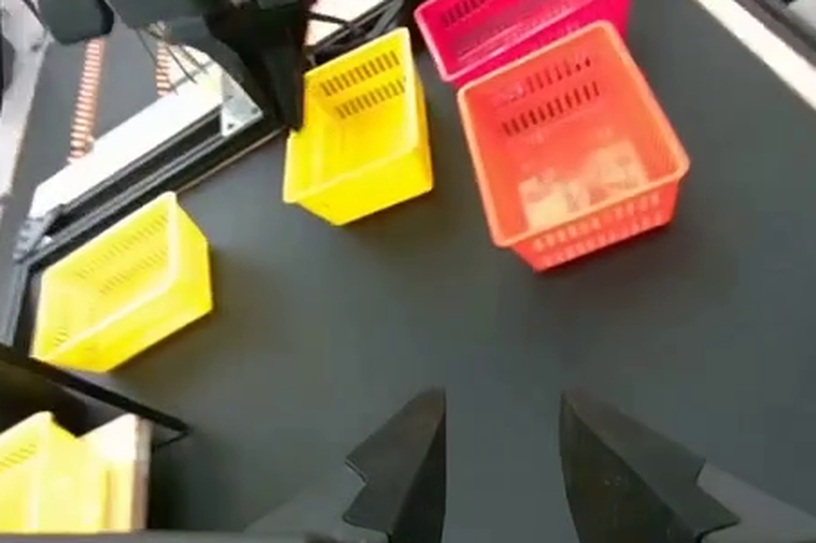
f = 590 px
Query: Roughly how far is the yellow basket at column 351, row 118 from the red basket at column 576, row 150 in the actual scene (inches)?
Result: Somewhere around 8.9 inches.
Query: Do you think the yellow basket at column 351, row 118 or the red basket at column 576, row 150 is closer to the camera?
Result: Pretty sure it's the red basket.
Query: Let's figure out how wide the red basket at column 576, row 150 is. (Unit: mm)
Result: Close to 113 millimeters.
